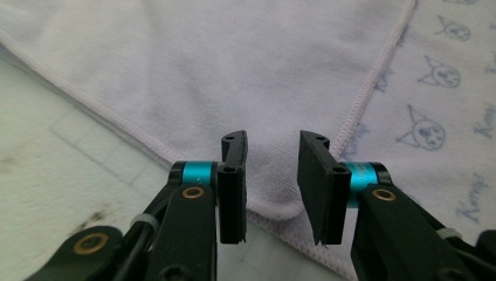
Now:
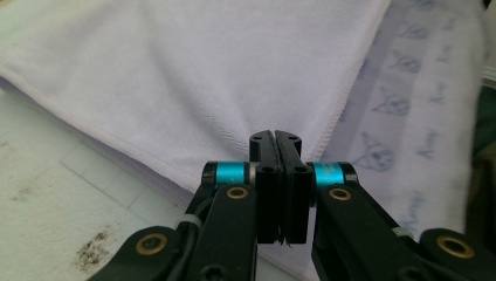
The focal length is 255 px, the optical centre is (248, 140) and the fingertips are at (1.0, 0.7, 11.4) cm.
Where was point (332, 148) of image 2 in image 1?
[373, 121]
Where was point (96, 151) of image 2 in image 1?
[93, 118]
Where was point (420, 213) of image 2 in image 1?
[482, 201]
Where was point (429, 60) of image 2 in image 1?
[481, 27]
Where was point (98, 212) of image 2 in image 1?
[95, 188]
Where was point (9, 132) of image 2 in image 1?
out of view
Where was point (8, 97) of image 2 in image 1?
out of view
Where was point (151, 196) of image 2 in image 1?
[157, 171]
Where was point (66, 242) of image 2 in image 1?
[55, 222]
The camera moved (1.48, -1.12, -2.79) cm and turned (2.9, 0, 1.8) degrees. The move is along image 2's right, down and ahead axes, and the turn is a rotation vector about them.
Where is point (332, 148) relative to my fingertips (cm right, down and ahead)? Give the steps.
Match in image 1: (373, 121)
Lens distortion: small
With the camera's turn undone = (373, 121) rotated by (-2.9, 0, -1.8) degrees = (372, 130)
Disparity in x = 372 - 332 = 40 px
Pixels from centre = 372 - 248 = 124 px
Depth = (focal length · move right - pixels from centre · move ahead) / disparity = (255 · 1.48 - 124 · (-2.79)) / 40 = (377.4 - (-345.96)) / 40 = 723.36 / 40 = 18.1 cm
Right of the camera = (x - centre x) · depth / focal length = (332 - 248) · 18.1 / 255 = 6.0 cm
Down from the camera = (y - centre y) · depth / focal length = (148 - 140) · 18.1 / 255 = 0.6 cm
Offset = (right, down, depth) - fingertips = (6.0, 0.6, 18.1) - (1.0, 0.7, 11.4) = (5.0, -0.1, 6.7) cm
Between the fingers? no
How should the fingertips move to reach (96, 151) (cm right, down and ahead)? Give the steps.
Match in image 1: (93, 118)
Lens distortion: small
With the camera's turn undone = (93, 118) rotated by (-2.9, 0, -1.8) degrees = (93, 136)
Disparity in y = 136 - 151 = -15 px
Pixels from centre = 136 - 140 = -4 px
Depth = (focal length · move down - pixels from centre · move ahead) / disparity = (255 · (-1.12) - (-4) · (-2.79)) / (-15) = (-285.6 - 11.16) / (-15) = -296.76 / (-15) = 19.8 cm
Right of the camera = (x - centre x) · depth / focal length = (96 - 248) · 19.8 / 255 = -11.8 cm
Down from the camera = (y - centre y) · depth / focal length = (151 - 140) · 19.8 / 255 = 0.9 cm
Offset = (right, down, depth) - fingertips = (-11.8, 0.9, 19.8) - (1.0, 0.7, 11.4) = (-12.8, 0.2, 8.4) cm
Between the fingers? no
